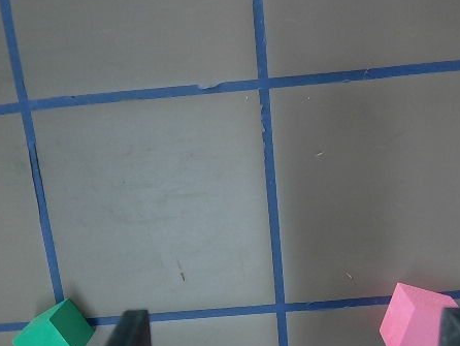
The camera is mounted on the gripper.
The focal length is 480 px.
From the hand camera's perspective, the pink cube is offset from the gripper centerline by 14 cm down.
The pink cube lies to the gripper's right.
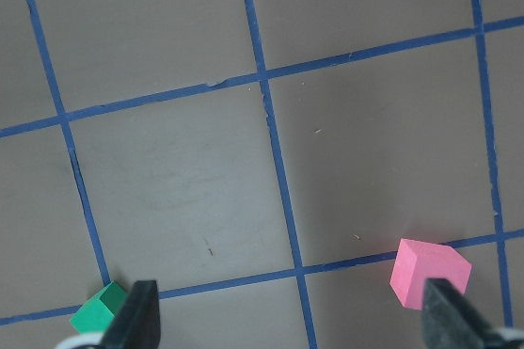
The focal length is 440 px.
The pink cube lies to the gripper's right.
